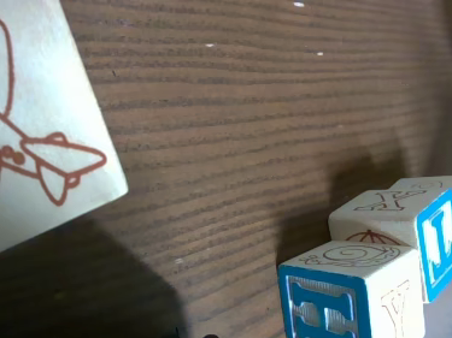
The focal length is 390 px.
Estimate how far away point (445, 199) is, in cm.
12.7
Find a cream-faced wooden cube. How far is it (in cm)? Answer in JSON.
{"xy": [350, 283], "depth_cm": 10.2}
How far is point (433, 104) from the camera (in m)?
0.191
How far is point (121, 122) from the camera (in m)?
0.090
